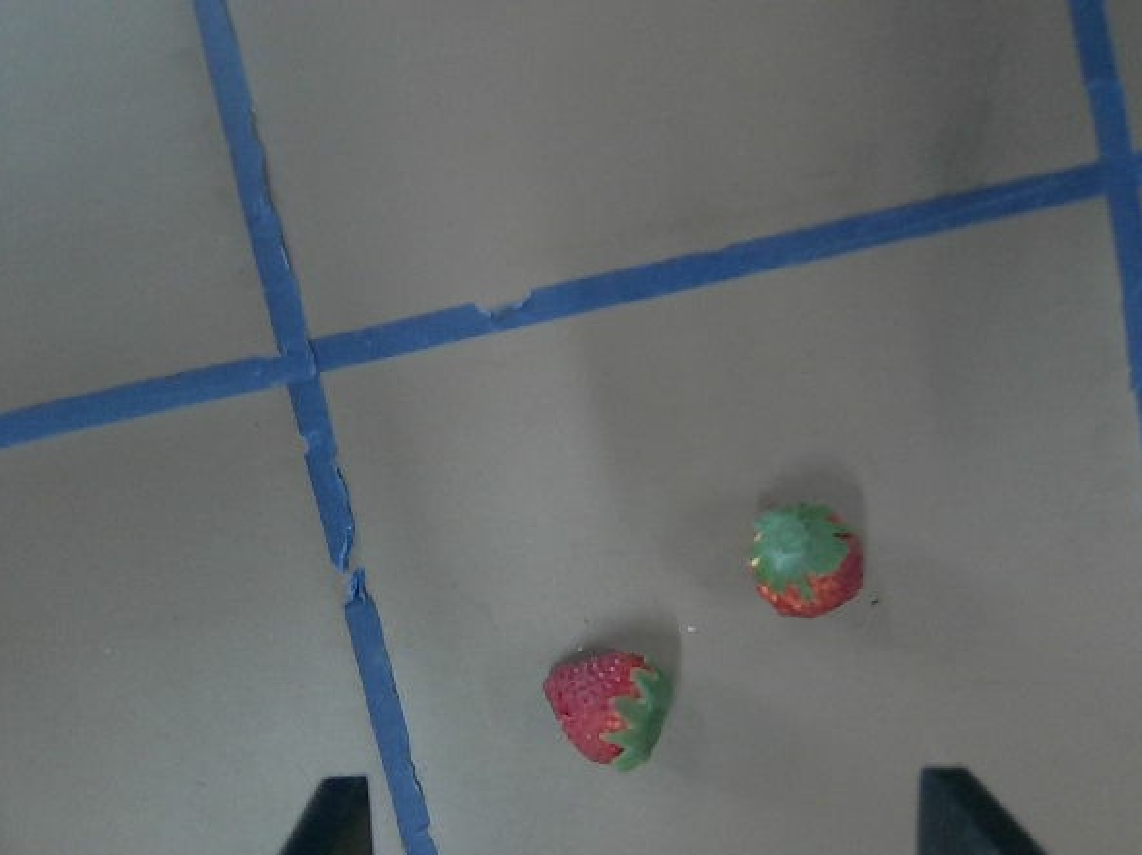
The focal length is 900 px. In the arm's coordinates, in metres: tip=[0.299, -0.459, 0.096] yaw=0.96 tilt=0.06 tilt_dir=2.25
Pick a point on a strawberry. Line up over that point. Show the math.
Strawberry: pixel (609, 698)
Going straight down, the gripper lands at: (612, 656)
Offset right in the image ≈ -0.002 m
Offset up in the image ≈ -0.010 m
Image right, in the arm's axes = (cos(yaw), sin(yaw)) = (cos(0.96), sin(0.96)) = (0.574, 0.819)
Image up, in the arm's axes = (-sin(yaw), cos(yaw)) = (-0.819, 0.574)
Move = offset right · image right + offset up · image up = -0.002 · (0.574, 0.819) + (-0.010) · (-0.819, 0.574) = (0.007, -0.007) m
New position = tip + move = (0.299, -0.459) + (0.007, -0.007) = (0.306, -0.466) m
Length of the move = √(0.007² + (-0.007)²) = 0.010 m
Lined up before the move (within 0.02 m)? 0.010 < 0.02, so yes
